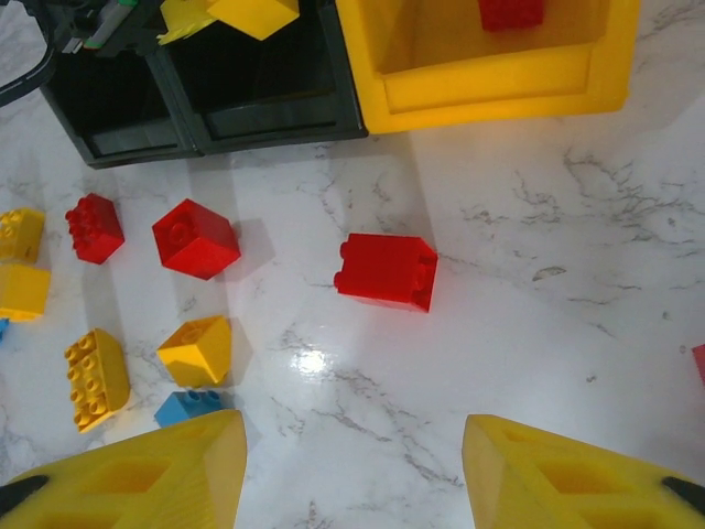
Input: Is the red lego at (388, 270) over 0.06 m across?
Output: nope
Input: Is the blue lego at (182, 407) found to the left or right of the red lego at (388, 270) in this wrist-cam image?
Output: left
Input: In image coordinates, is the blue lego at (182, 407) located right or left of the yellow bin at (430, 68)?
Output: left
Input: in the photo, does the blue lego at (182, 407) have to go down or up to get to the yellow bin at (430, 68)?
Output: up
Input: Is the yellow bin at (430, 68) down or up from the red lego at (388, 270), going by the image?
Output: up
